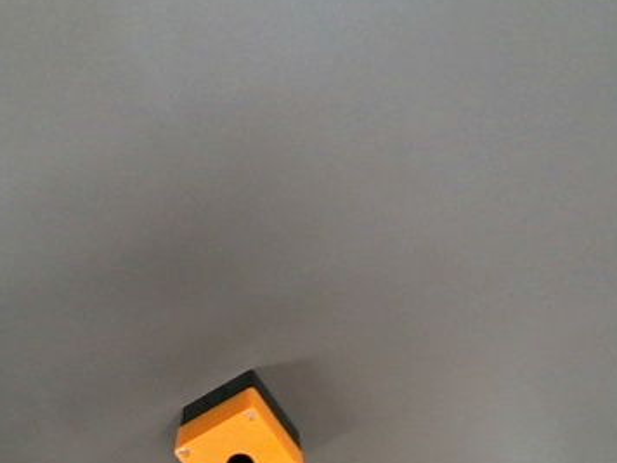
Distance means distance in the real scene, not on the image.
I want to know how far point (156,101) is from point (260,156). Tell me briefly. Roughly 8.3 cm.
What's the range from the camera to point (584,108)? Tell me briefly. Roughly 50.6 cm from the viewpoint.
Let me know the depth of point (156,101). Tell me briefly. Maybe 48.3 cm.
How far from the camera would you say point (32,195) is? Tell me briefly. Roughly 49.3 cm.
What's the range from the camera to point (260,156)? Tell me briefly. 49.9 cm from the camera.
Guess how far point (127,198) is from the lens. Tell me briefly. Roughly 49.9 cm from the viewpoint.
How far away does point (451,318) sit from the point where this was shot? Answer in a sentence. I'd say 54.5 cm.
